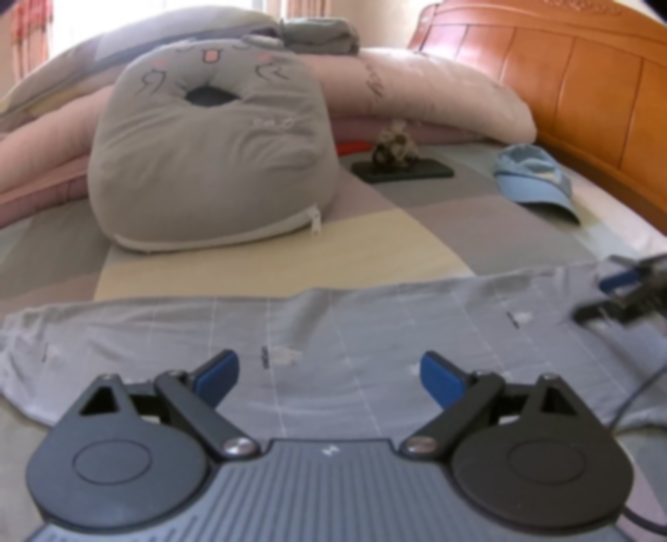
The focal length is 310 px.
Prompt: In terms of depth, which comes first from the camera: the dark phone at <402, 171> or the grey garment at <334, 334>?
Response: The grey garment

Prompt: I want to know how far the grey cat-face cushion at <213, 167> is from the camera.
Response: 10.7 in

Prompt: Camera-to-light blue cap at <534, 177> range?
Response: 16.3 in

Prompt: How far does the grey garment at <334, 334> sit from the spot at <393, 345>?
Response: 1.6 in

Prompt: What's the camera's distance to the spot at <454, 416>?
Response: 2.8 in

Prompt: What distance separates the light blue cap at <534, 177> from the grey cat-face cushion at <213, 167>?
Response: 18.7 in

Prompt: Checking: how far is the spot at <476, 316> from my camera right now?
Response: 8.8 in

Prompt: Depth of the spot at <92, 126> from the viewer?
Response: 13.5 in

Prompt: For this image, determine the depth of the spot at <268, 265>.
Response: 10.6 in

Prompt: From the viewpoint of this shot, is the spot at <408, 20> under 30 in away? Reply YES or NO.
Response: NO

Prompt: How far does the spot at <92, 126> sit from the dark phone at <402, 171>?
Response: 20.0 in

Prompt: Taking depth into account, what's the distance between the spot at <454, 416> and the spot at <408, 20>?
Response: 78.3 in

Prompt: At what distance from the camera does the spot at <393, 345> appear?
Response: 8.1 in

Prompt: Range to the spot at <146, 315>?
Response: 8.2 in

